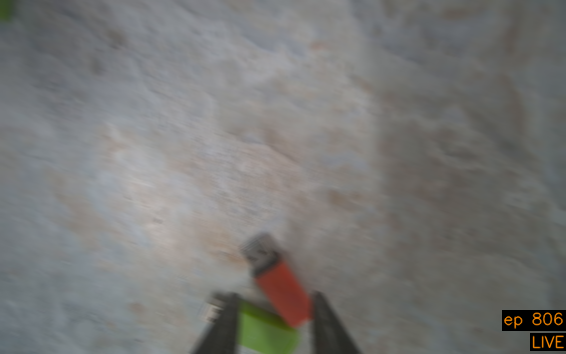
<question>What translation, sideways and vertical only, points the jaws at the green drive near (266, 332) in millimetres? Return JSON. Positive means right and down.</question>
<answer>{"right_mm": -5, "down_mm": 30}</answer>
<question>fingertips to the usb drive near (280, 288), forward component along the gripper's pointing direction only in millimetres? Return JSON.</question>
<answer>{"answer_mm": 9}</answer>
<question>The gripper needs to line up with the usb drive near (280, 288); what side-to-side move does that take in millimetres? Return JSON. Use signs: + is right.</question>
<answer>{"right_mm": 2}</answer>
